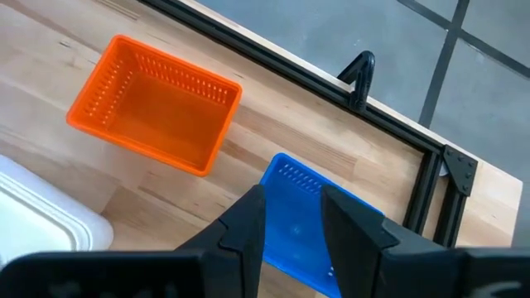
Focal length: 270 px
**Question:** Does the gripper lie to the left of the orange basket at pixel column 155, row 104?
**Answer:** no

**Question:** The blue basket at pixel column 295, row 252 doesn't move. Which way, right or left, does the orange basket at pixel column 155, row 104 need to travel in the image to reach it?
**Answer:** right

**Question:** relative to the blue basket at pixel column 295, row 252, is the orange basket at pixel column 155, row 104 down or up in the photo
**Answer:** up

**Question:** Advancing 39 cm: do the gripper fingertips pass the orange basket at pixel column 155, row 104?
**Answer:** yes

